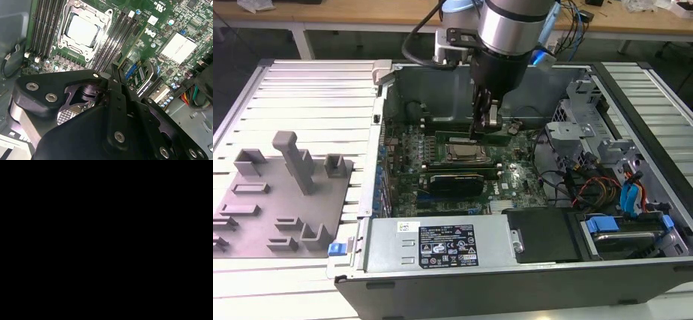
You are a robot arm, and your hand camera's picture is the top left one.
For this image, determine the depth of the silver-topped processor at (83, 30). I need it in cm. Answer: Roughly 22.0cm.
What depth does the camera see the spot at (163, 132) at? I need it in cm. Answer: Somewhere near 10.1cm.
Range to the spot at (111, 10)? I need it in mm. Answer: Somewhere near 204mm.
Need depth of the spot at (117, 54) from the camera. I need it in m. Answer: The depth is 0.244m.
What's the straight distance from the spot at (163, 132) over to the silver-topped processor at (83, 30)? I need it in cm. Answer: 19.0cm or so.
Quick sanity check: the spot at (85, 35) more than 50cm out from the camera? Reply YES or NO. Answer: NO
